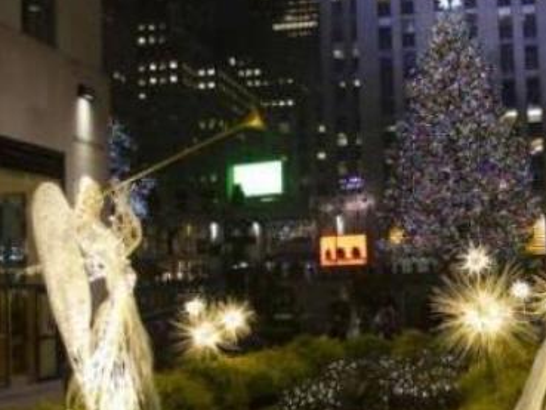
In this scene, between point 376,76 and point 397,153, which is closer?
point 397,153

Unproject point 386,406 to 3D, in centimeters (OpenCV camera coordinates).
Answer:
(158, 280, 1240)

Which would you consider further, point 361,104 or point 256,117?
point 361,104

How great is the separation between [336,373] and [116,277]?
6585 mm

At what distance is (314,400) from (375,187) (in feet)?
181

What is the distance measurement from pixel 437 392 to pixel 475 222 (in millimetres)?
24856

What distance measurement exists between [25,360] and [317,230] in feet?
176

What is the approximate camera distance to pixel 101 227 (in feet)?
30.0

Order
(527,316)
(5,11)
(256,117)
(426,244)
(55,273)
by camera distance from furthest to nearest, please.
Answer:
(426,244) → (5,11) → (527,316) → (256,117) → (55,273)

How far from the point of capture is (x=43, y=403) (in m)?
9.42

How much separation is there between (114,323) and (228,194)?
1098 inches

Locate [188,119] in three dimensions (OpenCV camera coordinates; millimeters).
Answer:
(-4632, -4781, 51385)

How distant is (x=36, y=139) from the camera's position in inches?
755

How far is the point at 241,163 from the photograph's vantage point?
113 feet

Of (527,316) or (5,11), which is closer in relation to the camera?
(527,316)

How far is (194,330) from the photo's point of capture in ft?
47.4

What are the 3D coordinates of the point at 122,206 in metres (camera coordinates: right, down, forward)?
(-1.48, 0.02, 9.23)

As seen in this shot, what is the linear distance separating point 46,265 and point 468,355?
28.0 feet

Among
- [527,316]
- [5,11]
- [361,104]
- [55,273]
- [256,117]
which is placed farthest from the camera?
[361,104]

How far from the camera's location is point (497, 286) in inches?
471

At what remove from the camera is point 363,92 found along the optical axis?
74.2 m

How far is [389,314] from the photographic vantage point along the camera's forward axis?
20928 millimetres

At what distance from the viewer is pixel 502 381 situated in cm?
868
